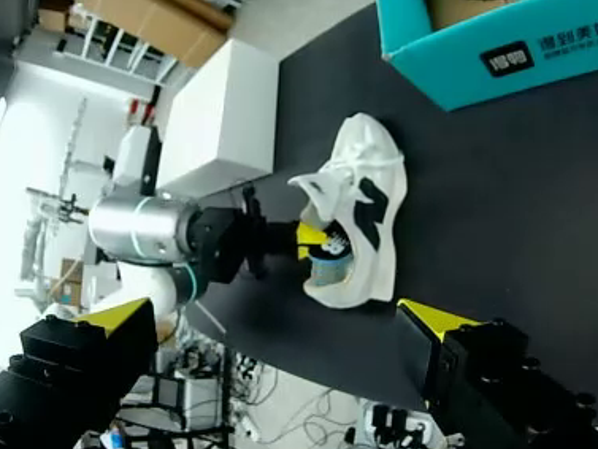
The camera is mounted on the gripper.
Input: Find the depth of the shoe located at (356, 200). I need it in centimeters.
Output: 43.1 centimeters.
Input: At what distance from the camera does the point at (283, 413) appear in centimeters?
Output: 164.3 centimeters.
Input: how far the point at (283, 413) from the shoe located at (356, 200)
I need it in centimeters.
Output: 162.7 centimeters.
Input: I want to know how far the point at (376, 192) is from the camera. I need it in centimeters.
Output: 44.6 centimeters.
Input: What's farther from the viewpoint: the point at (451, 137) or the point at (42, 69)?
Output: The point at (42, 69).
